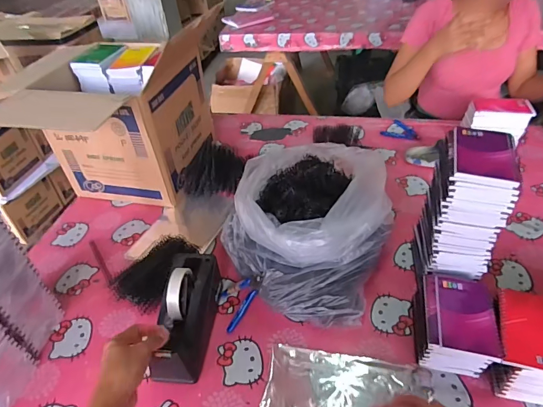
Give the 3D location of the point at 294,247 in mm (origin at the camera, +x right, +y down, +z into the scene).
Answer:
(35, 68, 587)

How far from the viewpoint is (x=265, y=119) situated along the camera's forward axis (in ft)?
4.27

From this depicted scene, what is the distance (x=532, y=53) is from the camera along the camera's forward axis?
46.85 inches

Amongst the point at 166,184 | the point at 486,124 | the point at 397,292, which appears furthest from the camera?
the point at 486,124

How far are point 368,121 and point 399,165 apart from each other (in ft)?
0.83

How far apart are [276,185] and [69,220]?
592 mm

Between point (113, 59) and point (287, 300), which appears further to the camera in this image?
point (113, 59)

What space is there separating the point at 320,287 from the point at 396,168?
526 millimetres

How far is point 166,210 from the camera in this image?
0.98m

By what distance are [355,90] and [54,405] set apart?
240.0 centimetres

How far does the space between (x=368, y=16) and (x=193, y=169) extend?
1.86 metres

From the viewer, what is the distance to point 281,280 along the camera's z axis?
2.136 feet

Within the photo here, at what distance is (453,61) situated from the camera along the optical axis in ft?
3.90

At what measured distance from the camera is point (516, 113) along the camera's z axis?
995 mm

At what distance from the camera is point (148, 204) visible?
98.4 cm

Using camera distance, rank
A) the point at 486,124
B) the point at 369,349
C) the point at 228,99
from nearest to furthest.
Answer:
the point at 369,349, the point at 486,124, the point at 228,99

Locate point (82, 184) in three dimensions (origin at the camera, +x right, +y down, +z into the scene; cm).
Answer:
(-48.9, -5.0, 99.7)

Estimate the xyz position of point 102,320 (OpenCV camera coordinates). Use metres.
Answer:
(-0.324, 0.224, 0.732)

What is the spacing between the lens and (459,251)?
24.66 inches

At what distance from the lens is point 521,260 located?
0.77 metres

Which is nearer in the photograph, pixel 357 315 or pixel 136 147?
pixel 357 315

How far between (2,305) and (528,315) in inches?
31.69

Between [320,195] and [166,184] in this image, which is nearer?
[320,195]
